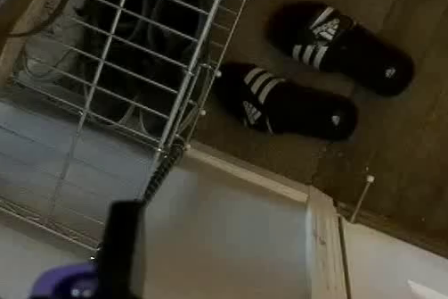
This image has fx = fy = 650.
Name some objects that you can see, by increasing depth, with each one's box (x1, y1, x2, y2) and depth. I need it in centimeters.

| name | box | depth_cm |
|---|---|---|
| black slide sandal | [268, 2, 414, 96] | 110.1 |
| black slide sandal | [214, 62, 358, 141] | 112.9 |

